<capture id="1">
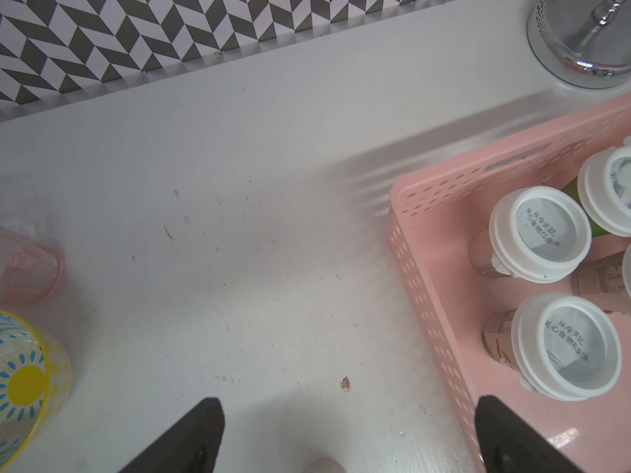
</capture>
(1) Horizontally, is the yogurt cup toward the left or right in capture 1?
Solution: right
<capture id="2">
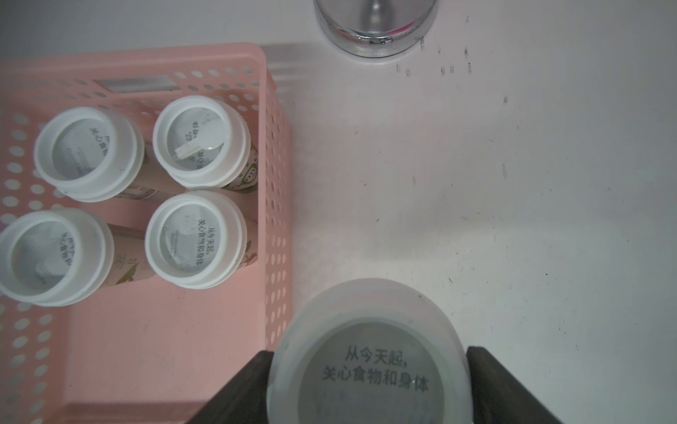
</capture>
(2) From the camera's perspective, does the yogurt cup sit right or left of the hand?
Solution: left
